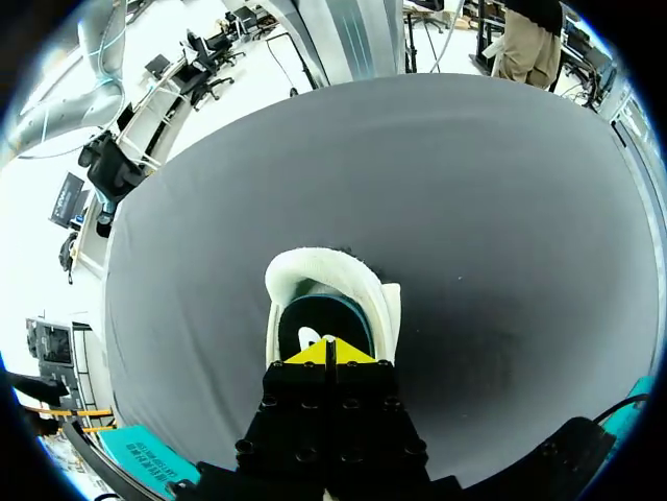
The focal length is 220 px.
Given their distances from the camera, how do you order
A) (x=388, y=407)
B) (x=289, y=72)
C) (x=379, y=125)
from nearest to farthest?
(x=388, y=407), (x=379, y=125), (x=289, y=72)

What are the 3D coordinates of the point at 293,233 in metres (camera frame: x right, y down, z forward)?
(-0.042, -0.025, 0.239)

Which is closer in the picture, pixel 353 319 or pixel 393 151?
pixel 353 319

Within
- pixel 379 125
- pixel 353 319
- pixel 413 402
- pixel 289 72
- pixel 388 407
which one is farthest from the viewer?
pixel 289 72

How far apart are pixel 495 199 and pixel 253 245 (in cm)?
28.2

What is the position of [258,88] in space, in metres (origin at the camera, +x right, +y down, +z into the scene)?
(-0.772, -1.769, 1.736)

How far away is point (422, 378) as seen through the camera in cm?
16.5

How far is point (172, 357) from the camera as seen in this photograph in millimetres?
247

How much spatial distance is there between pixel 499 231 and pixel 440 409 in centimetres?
18.5

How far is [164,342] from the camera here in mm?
259

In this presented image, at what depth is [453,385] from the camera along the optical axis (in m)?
0.154

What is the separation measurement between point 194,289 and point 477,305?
0.341m

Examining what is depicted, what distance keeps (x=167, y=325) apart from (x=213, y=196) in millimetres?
219

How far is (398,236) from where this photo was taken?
0.206m

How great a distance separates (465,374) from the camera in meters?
0.154

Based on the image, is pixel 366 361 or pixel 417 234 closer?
pixel 366 361

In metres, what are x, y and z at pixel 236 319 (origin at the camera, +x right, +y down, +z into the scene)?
(-0.111, 0.074, 0.231)

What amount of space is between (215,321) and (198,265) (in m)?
0.087

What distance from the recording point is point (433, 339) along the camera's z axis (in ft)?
0.565

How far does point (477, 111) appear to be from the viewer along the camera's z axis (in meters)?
0.217

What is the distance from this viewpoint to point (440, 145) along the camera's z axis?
21.8 cm

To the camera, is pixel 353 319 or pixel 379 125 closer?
pixel 353 319

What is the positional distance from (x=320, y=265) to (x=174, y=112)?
4.380 meters
